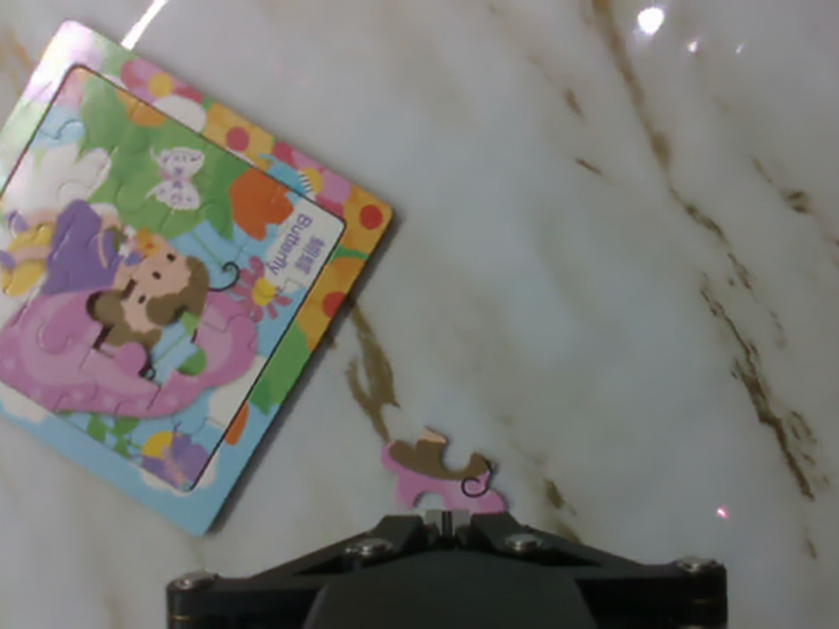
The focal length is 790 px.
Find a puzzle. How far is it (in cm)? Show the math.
Position in the image: (159, 245)
Edge pixels: (39, 436), (233, 112)
Apparent size = sqrt((233 - 39)^2 + (436 - 112)^2) = 378 px
Physical size: about 14.7 cm
Depth = focal length * physical size / apparent size = 790 * 14.7 / 378 = 30.7 cm
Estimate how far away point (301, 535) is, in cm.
30.7
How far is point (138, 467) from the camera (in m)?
0.307
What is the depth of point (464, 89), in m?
0.299
